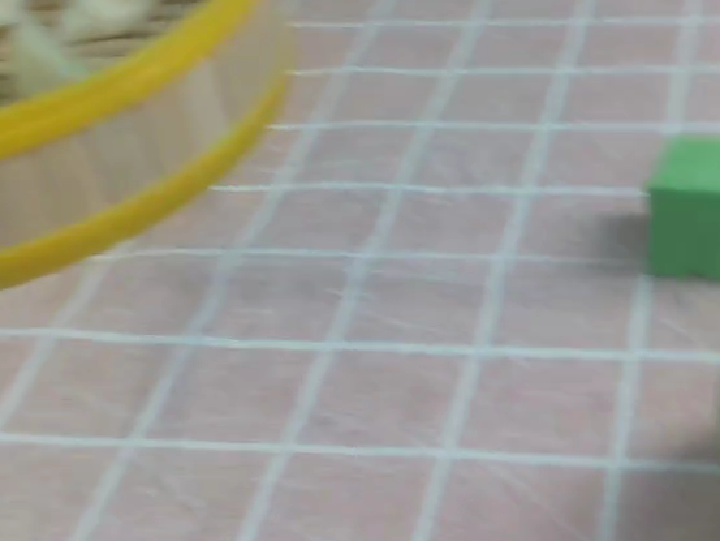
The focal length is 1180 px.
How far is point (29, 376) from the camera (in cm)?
38.3
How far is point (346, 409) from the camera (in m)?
0.353
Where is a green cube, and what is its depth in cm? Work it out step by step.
Position in the image: (712, 177)
Edges: (705, 278), (716, 139)
Apparent size = √((716 - 705)² + (278 - 139)²) = 139 px
Physical size ≈ 4.4 cm
Distance from the camera = focal length × physical size / apparent size = 1180 × 4.4 / 139 = 37.4 cm
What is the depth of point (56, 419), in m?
0.367
